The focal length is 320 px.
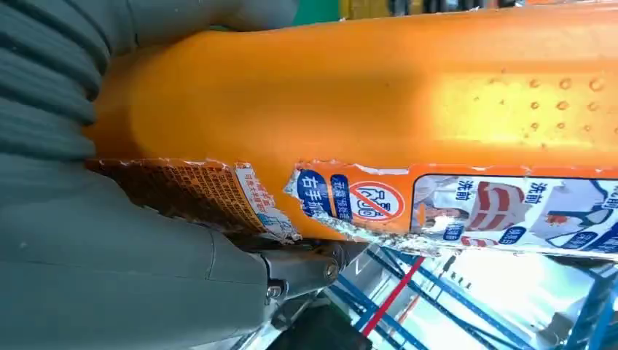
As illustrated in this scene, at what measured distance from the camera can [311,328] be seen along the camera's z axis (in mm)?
1521

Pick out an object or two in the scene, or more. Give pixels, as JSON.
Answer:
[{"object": "bottle", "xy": [408, 95]}]
